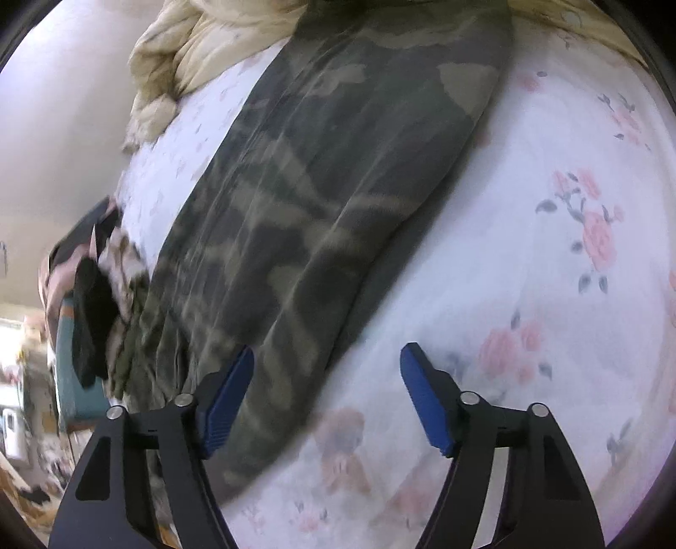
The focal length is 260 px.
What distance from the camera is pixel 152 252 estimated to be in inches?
15.04

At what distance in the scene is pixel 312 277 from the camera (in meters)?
0.142

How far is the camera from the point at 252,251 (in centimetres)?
18.3

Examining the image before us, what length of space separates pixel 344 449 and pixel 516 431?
0.111 meters

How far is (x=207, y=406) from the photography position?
6.9cm

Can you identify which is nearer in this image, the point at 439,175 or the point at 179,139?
the point at 439,175

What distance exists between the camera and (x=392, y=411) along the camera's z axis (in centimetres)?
12.5

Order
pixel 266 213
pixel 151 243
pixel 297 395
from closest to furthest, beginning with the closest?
pixel 297 395 < pixel 266 213 < pixel 151 243

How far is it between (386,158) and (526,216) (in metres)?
0.082

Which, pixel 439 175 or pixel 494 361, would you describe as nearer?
pixel 494 361

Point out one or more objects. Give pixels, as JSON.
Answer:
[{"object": "cream quilt", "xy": [178, 63]}]

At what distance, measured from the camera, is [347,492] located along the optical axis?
12.9cm

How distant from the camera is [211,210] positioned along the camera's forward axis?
0.806ft

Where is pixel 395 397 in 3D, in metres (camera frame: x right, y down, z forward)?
(0.036, 0.061, 0.125)

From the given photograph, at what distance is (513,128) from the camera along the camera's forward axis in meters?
0.099

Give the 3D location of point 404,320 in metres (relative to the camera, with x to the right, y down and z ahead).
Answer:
(0.039, 0.020, 0.128)

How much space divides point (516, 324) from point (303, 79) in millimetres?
268

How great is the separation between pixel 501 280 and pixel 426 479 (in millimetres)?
110
